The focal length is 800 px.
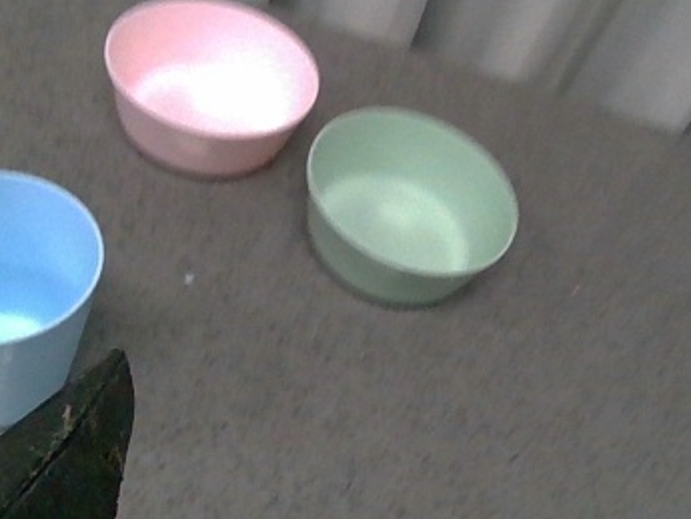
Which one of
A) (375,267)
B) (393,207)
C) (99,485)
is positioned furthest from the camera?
(393,207)

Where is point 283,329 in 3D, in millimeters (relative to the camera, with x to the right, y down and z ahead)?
(-30, 34, 397)

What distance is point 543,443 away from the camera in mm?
397

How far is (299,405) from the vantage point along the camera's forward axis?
0.374 meters

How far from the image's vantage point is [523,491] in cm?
37.7

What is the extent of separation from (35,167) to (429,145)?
216mm

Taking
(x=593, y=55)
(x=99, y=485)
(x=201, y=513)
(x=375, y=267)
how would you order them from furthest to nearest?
(x=593, y=55), (x=375, y=267), (x=201, y=513), (x=99, y=485)

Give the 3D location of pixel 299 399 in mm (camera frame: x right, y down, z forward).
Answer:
(-21, 64, 376)

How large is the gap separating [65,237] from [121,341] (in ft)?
0.229

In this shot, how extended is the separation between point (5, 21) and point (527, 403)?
14.90 inches

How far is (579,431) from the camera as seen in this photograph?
0.407m

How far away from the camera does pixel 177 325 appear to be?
382mm

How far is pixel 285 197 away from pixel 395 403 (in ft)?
0.444

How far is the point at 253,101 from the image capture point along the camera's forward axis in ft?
1.598

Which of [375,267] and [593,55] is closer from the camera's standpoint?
[375,267]

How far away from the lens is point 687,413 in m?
0.436

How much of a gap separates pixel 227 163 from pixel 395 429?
0.166 metres

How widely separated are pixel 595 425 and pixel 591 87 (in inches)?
13.66

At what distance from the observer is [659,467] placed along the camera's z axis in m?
0.407

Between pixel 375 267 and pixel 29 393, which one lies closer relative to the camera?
pixel 29 393

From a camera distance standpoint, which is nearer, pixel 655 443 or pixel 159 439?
pixel 159 439

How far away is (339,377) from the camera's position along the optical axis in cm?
38.8

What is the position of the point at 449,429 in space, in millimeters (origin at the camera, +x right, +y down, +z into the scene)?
(50, 81, 387)
